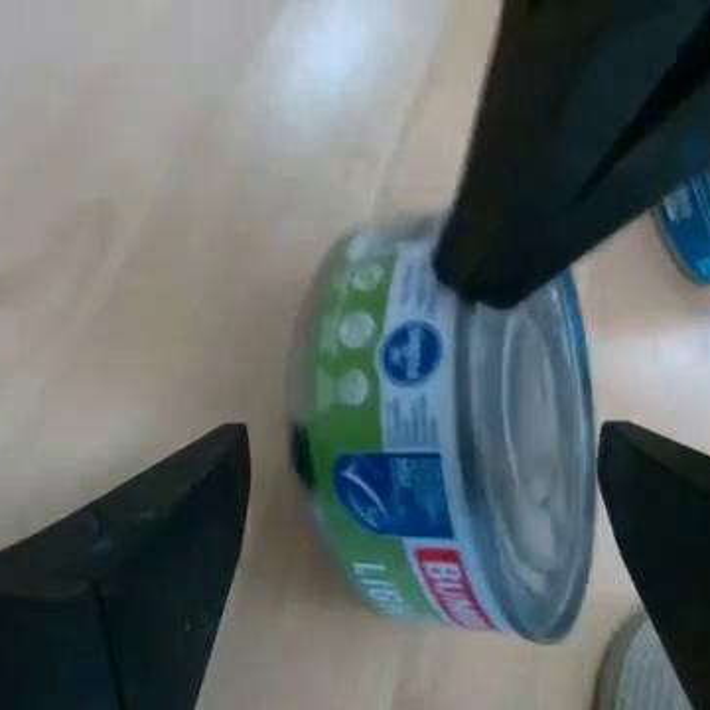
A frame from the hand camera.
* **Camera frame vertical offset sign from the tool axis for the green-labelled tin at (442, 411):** up
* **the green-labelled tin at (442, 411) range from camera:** 0.09 meters
